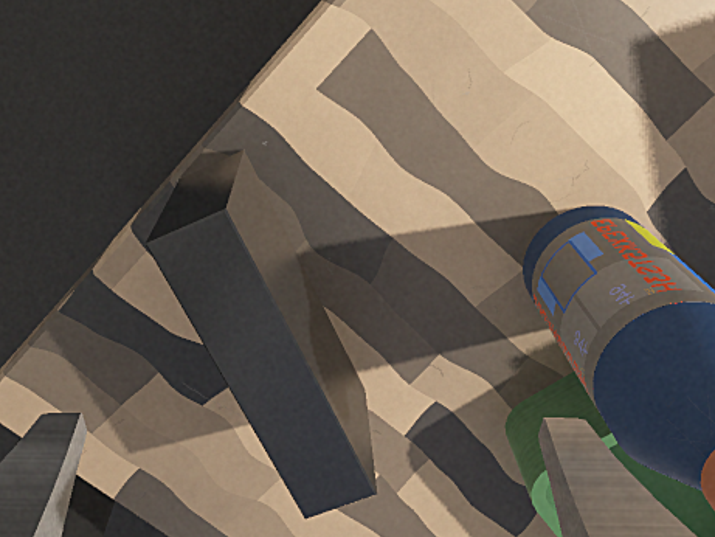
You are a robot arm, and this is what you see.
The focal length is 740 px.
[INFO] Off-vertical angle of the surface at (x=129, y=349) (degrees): 90°
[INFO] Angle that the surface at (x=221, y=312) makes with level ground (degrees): 0°
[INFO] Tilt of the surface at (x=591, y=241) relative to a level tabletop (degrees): 90°
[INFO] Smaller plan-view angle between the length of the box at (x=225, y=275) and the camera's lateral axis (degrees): 67°
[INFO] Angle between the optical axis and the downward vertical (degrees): 25°
